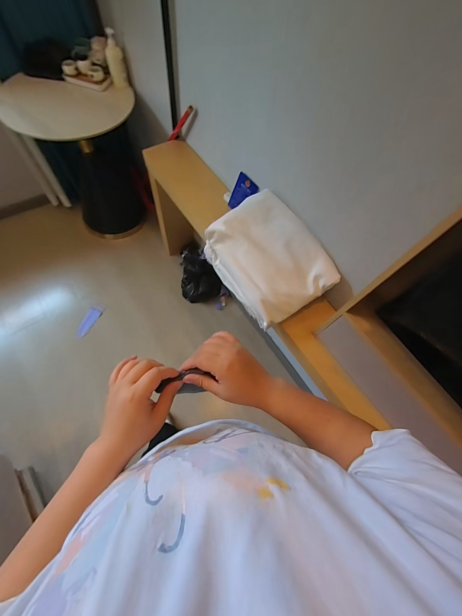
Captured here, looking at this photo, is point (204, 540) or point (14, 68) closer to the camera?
point (204, 540)

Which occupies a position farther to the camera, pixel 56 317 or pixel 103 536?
pixel 56 317

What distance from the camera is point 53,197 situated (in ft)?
5.721

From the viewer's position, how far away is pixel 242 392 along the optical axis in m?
0.370

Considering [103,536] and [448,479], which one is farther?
[448,479]

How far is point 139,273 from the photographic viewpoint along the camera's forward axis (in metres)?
1.690

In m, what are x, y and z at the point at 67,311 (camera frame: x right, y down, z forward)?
(-1.002, 0.020, 1.593)

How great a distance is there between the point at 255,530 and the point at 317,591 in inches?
1.93

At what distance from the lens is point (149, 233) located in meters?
1.787

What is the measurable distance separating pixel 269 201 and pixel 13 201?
6.308 feet

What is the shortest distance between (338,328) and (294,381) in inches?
33.61

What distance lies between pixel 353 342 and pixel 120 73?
63.51 inches

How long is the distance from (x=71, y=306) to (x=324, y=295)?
1488 mm

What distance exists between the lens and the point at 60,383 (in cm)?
139.5

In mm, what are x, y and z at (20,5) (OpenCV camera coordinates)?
(-939, -1348, 1156)

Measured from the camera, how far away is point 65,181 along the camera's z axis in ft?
5.629

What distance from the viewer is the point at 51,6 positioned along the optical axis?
3.943 ft

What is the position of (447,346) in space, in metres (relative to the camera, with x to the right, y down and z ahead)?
(0.404, 0.072, 0.486)

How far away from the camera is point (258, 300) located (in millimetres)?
797

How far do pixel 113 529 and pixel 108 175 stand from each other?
5.849ft

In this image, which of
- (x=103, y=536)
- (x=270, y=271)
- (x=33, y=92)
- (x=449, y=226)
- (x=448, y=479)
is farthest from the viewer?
(x=33, y=92)

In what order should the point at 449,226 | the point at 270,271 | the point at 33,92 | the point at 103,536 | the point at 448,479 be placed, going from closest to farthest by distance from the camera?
the point at 103,536 → the point at 448,479 → the point at 449,226 → the point at 270,271 → the point at 33,92

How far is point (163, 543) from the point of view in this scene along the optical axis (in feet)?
0.660
